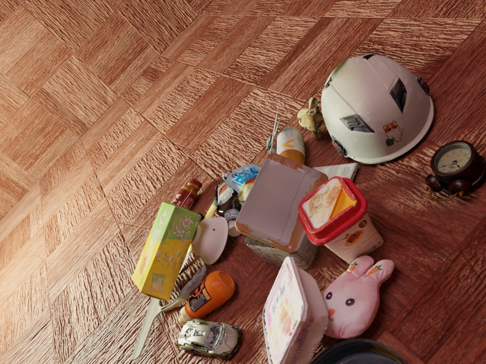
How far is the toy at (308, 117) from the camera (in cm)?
114.3
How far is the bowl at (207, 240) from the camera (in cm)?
110.3
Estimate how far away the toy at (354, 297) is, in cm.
76.1
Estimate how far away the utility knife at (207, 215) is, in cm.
117.3
